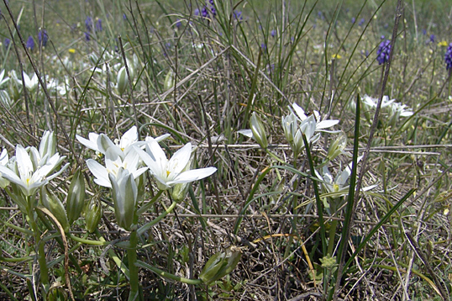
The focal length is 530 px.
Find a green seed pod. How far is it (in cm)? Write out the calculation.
Pixel: (76, 197)
Opposite edges: (72, 222), (79, 171)
Size in the image = √((79 − 72)² + (222 − 171)²) = 51 px
True size ≈ 2.1 cm
Distance from the camera = focal length × true size / size in the image = 530 × 2.1 / 51 = 21.8 cm
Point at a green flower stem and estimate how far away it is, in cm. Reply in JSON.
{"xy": [136, 292], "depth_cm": 22.7}
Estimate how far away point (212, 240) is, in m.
0.286
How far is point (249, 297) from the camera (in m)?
0.276
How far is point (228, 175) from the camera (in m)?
0.341
